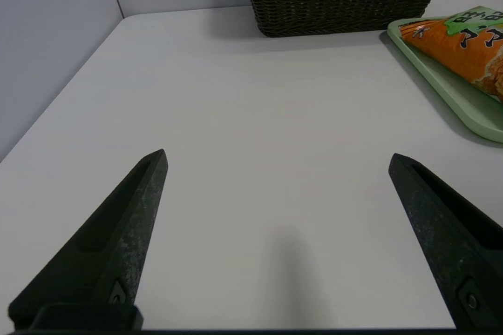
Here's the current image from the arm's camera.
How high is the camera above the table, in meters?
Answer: 0.174
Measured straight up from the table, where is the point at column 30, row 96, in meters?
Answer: 0.018
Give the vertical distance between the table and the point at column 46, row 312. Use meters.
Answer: 0.117
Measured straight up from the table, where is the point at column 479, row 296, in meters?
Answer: 0.095
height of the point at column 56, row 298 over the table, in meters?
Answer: 0.114
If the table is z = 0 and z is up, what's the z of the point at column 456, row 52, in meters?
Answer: 0.027
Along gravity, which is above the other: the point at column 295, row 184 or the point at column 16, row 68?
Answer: point at column 16, row 68
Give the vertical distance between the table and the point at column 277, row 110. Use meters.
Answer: 0.000
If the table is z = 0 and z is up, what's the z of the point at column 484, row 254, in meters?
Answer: 0.103
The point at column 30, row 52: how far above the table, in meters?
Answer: 0.051
